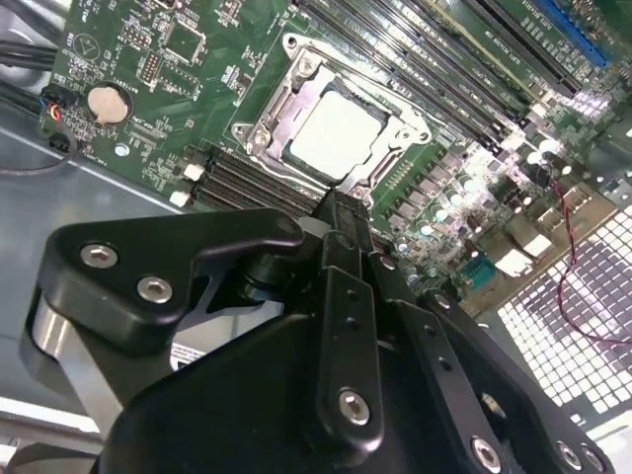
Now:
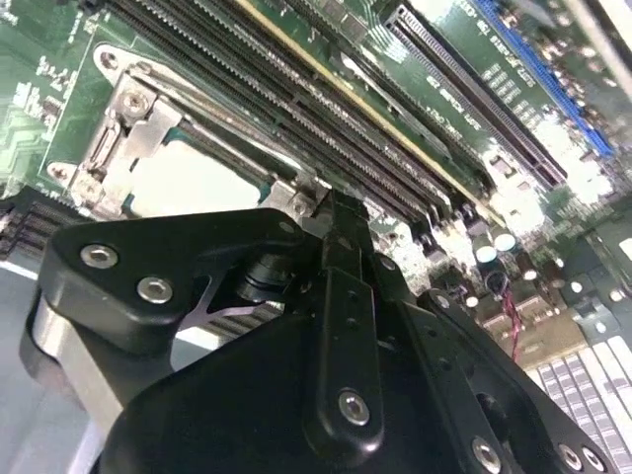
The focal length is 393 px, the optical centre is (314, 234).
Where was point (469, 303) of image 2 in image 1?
[525, 202]
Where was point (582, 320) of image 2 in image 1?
[610, 194]
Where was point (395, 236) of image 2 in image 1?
[467, 155]
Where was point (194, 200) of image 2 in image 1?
[334, 137]
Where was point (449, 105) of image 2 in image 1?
[500, 49]
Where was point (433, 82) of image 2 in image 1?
[489, 34]
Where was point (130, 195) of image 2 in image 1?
[290, 139]
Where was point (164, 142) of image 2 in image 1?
[321, 94]
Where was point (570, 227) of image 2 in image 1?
[587, 132]
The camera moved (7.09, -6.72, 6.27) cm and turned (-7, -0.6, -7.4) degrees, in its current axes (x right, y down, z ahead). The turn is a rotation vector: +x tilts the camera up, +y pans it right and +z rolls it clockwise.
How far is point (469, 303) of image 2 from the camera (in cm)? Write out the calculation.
Match in image 1: (525, 202)
Lens distortion: small
With the camera's turn undone = (525, 202) rotated by (7, 0.6, 7.4) degrees = (539, 181)
Shift in y = 181 - 303 = -122 px
Pixels from centre = 181 - 234 = -53 px
Depth = (focal length * move down - pixels from centre * move ahead) / shift = (393 * (-6.72) - (-53) * 6.27) / (-122) = (-2640.96 - (-332.31)) / (-122) = -2308.65 / (-122) = 18.9 cm
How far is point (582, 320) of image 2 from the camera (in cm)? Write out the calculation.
Match in image 1: (610, 194)
Lens distortion: small
With the camera's turn undone = (610, 194) rotated by (7, 0.6, 7.4) degrees = (627, 184)
Shift in y = 184 - 320 = -136 px
Pixels from centre = 184 - 234 = -50 px
Depth = (focal length * move down - pixels from centre * move ahead) / shift = (393 * (-6.72) - (-50) * 6.27) / (-136) = (-2640.96 - (-313.5)) / (-136) = -2327.46 / (-136) = 17.1 cm
